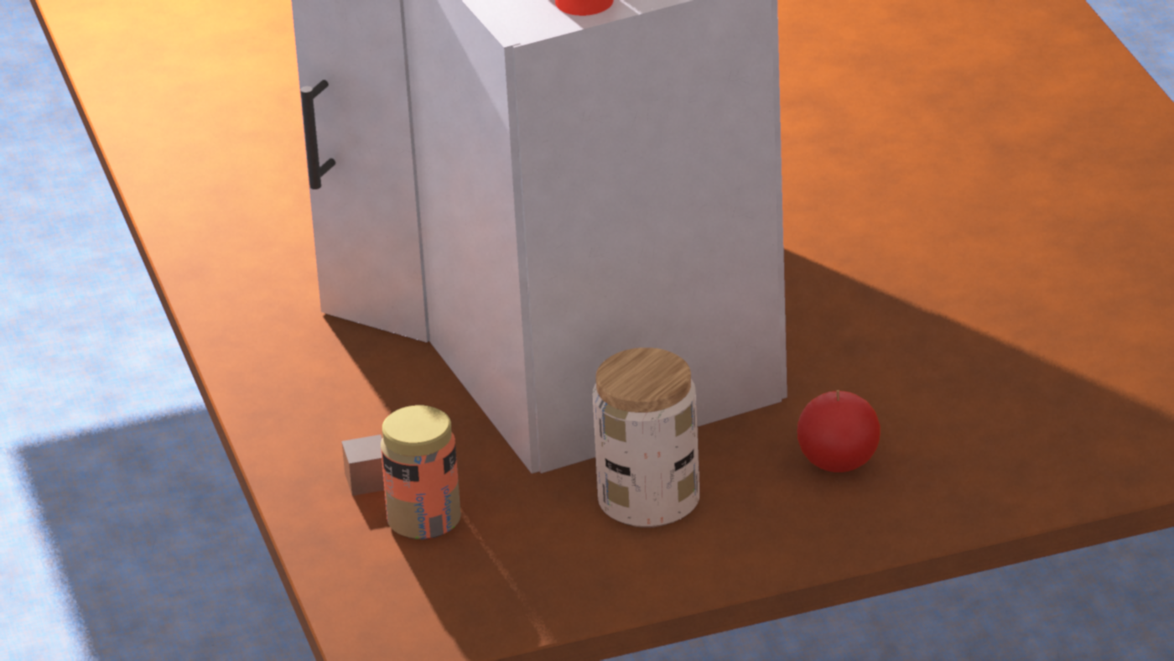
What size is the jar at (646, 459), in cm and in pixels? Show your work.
Real span ≈ 15.8 cm
Opposite edges: (642, 347), (649, 526)
Span in pixels = √((649 − 642)² + (526 − 347)²) = 179 px
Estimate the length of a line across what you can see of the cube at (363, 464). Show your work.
Real span ≈ 4.9 cm
Opposite edges: (361, 438), (367, 492)
Span in pixels = √((367 − 361)² + (492 − 438)²) = 54 px
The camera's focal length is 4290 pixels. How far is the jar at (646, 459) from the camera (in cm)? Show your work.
Distance = focal length × real span ÷ span in pixels = 4290 × 15.8 ÷ 179 = 378.7 cm
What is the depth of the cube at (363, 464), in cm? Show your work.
Distance = focal length × real span ÷ span in pixels = 4290 × 4.9 ÷ 54 = 389.3 cm
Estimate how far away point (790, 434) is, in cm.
388.2
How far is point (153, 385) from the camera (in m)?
5.447
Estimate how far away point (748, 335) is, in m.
3.870
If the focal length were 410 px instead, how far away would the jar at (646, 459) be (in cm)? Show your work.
Distance = focal length × real span ÷ span in pixels = 410 × 15.8 ÷ 179 = 36.2 cm
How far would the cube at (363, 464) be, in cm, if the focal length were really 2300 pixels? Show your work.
Distance = focal length × real span ÷ span in pixels = 2300 × 4.9 ÷ 54 = 208.7 cm
